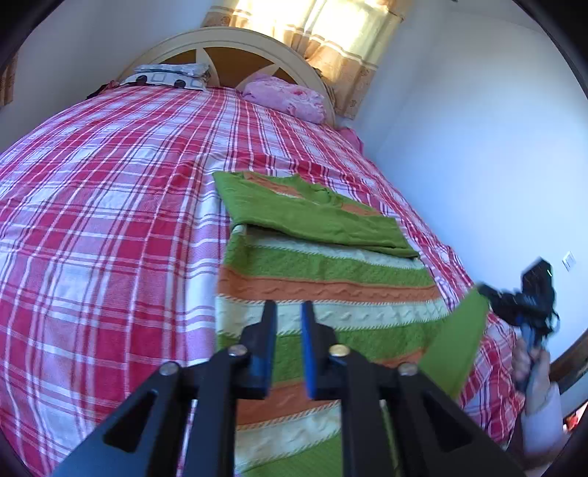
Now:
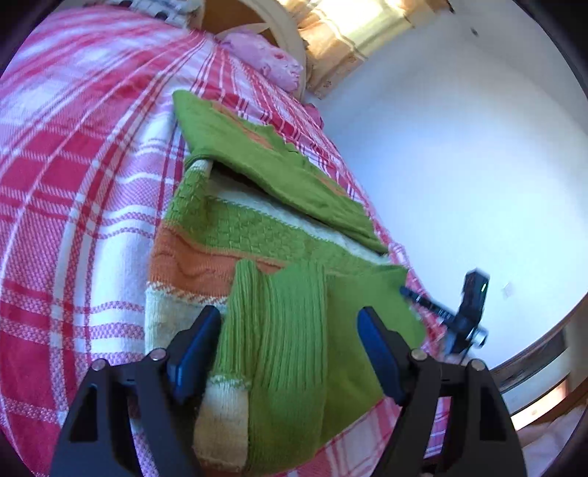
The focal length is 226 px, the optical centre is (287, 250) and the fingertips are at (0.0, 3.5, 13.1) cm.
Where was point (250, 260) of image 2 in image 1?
[275, 279]
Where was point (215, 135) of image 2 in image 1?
[246, 204]
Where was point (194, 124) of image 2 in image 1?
[231, 200]
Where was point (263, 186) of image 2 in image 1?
[284, 231]
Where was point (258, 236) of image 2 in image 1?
[282, 265]
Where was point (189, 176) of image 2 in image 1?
[233, 237]
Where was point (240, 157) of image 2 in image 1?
[265, 216]
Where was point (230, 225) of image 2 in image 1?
[262, 261]
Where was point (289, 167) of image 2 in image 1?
[311, 208]
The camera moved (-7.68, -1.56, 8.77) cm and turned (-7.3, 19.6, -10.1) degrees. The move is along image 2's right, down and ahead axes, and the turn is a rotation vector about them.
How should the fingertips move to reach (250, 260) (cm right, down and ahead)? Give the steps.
Same point in image 1: (275, 279)
Lens distortion: small
With the camera's turn undone = (275, 279) rotated by (7.3, -19.6, 10.1) degrees = (191, 241)
Shift in x = 191 - 250 = -59 px
Pixels from centre = 191 - 287 = -96 px
Depth = (focal length × move right - pixels from centre × move ahead) / shift = (226 × (-7.68) - (-96) × 8.77) / (-59) = (-1735.68 - (-841.92)) / (-59) = -893.76 / (-59) = 15.1 cm
Right of the camera = (x - centre x) × depth / focal length = (250 - 287) × 15.1 / 226 = -2.5 cm
Down from the camera = (y - centre y) × depth / focal length = (260 - 250) × 15.1 / 226 = 0.7 cm
From the fingertips = (right, down, depth) - fingertips = (-2.5, 0.7, 15.1) - (0.0, 3.5, 13.1) = (-2.5, -2.8, 2.0) cm
Is that point where the fingertips would close? no
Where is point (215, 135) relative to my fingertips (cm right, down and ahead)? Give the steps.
Same point in image 1: (246, 204)
Lens distortion: too large to triangulate
Depth by eye ≈ 18.2 cm
Right of the camera ≈ -6.7 cm
Down from the camera ≈ -10.8 cm
From the fingertips = (right, down, depth) - fingertips = (-6.7, -10.8, 18.2) - (0.0, 3.5, 13.1) = (-6.7, -14.3, 5.1) cm
Is that point where the fingertips would close? no
